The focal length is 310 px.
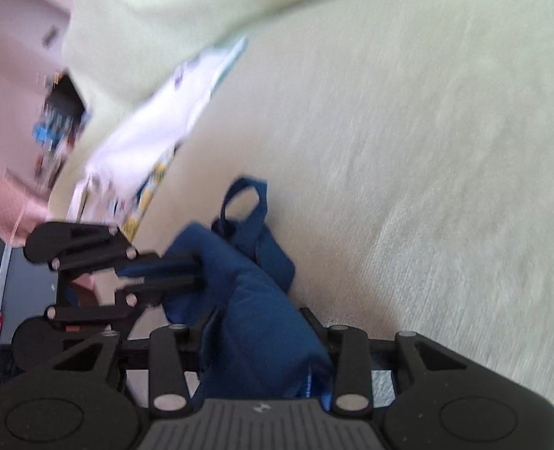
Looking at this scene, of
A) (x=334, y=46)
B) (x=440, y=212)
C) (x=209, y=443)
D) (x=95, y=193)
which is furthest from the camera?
(x=95, y=193)

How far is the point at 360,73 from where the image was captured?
20.7 cm

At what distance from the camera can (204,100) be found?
1.494ft

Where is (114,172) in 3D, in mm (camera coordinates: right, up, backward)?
(-262, 89, -451)

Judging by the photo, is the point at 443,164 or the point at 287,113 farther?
the point at 287,113

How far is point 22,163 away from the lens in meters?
2.696

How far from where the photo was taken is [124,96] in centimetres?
94.8

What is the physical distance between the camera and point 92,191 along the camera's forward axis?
478 mm

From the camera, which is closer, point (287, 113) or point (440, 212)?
point (440, 212)

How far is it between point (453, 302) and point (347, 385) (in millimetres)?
74

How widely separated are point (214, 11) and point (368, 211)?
51.2 cm

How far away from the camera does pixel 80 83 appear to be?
979 millimetres

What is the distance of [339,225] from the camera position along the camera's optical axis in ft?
0.552

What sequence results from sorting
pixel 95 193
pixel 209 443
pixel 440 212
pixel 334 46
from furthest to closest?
pixel 95 193, pixel 334 46, pixel 440 212, pixel 209 443

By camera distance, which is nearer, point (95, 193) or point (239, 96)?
point (239, 96)

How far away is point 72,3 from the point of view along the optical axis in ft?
1.696

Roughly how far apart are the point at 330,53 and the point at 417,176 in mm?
166

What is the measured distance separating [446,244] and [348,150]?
89mm

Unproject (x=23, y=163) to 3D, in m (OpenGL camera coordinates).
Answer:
(-2.958, 0.774, -2.697)

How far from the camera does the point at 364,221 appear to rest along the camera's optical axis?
0.518ft

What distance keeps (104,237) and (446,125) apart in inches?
9.86

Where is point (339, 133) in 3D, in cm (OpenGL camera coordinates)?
(4.2, 6.1, -19.7)

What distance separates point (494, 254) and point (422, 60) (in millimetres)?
139
